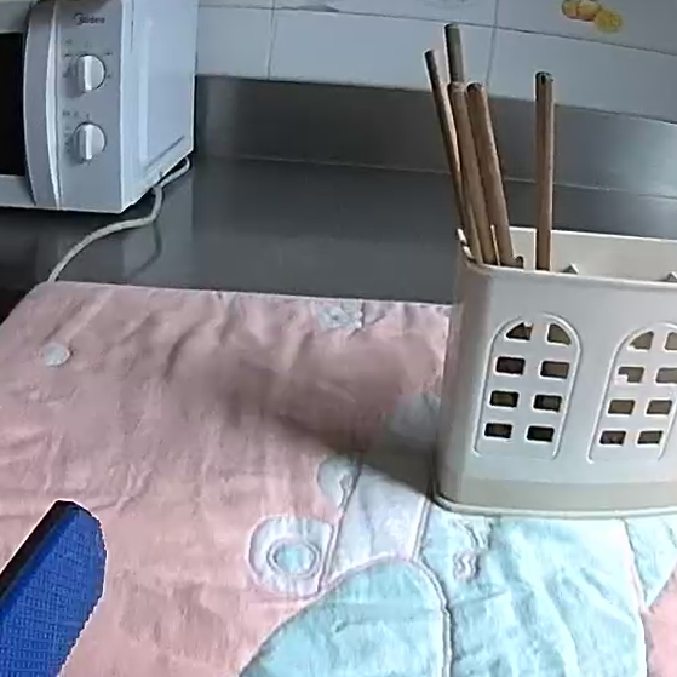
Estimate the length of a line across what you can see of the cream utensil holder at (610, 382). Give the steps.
Real size ≈ 15.7 cm
Edges: (606, 514), (627, 236)
Size in pixels = √((627 - 606)² + (514 - 236)²) = 279 px
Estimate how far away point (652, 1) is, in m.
1.055
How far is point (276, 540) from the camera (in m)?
0.361
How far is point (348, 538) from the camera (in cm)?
37.0
